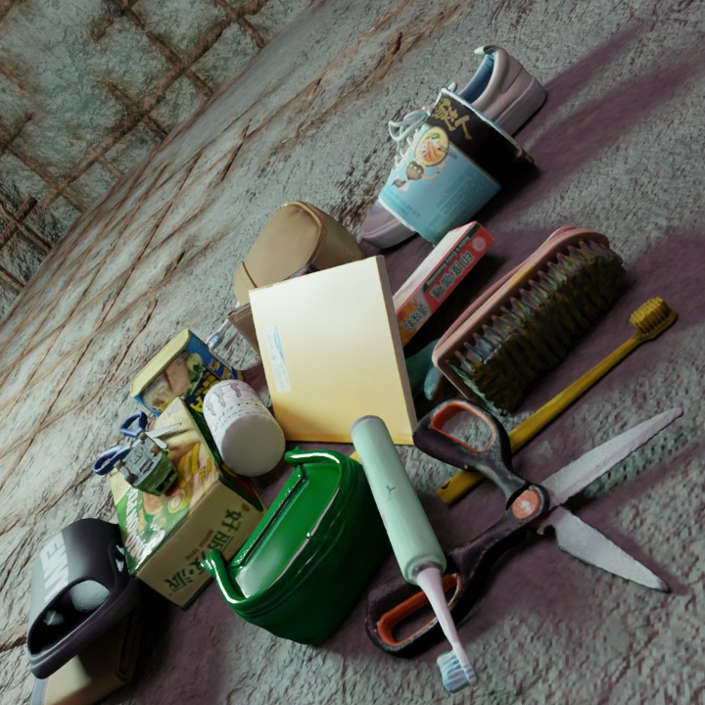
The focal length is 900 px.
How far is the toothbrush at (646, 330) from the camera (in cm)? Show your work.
Edge pixels: (440, 500), (669, 304)
Actual span across the view ≈ 19.3 cm
Span in pixels = √((669 − 440)² + (500 − 304)²) = 301 px
Depth = focal length × actual span / span in pixels = 900 × 19.3 / 301 = 57.7 cm
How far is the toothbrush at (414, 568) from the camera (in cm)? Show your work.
Edge pixels: (365, 415), (469, 685)
Actual span across the view ≈ 17.2 cm
Span in pixels = √((469 − 365)² + (685 − 415)²) = 289 px
Depth = focal length × actual span / span in pixels = 900 × 17.2 / 289 = 53.6 cm
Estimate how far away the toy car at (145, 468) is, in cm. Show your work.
Edge pixels: (128, 450), (174, 482)
Actual span across the view ≈ 5.1 cm
Span in pixels = √((174 − 128)² + (482 − 450)²) = 56 px
Depth = focal length × actual span / span in pixels = 900 × 5.1 / 56 = 82.0 cm
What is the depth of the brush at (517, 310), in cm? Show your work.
Edge pixels: (607, 238), (460, 392)
Actual span across the view ≈ 14.8 cm
Span in pixels = √((607 − 460)² + (392 − 238)²) = 213 px
Depth = focal length × actual span / span in pixels = 900 × 14.8 / 213 = 62.5 cm
